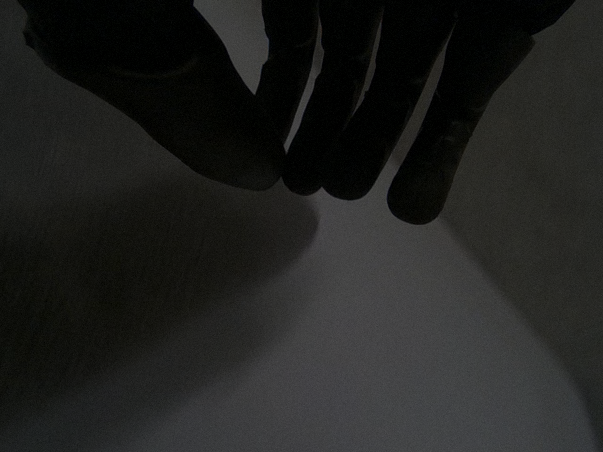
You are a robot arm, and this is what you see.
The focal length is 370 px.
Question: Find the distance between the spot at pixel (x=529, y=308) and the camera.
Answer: 23.9 inches.

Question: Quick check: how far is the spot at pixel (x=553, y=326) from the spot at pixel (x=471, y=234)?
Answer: 7.6 inches.

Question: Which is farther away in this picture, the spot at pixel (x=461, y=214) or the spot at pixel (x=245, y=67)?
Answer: The spot at pixel (x=461, y=214).

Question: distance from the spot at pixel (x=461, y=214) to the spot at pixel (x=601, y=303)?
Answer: 9.2 inches.

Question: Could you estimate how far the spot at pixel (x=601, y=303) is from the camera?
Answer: 21.4 inches.

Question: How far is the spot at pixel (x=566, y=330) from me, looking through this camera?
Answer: 22.9 inches.

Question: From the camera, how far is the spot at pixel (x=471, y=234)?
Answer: 24.3 inches.

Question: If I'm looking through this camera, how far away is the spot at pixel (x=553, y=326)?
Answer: 23.4 inches.

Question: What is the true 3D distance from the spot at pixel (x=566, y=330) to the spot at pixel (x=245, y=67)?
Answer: 24.9 inches.

